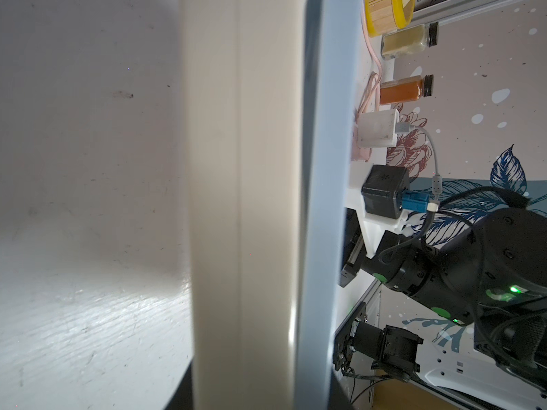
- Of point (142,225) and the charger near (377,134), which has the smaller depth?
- Point (142,225).
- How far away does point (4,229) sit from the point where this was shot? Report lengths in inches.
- 4.0 inches.
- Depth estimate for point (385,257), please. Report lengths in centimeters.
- 25.6 centimeters.
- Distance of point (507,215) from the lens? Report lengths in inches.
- 7.8 inches.
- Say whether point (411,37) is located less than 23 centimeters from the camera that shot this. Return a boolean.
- False
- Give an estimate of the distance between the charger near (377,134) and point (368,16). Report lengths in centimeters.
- 23.1 centimeters.
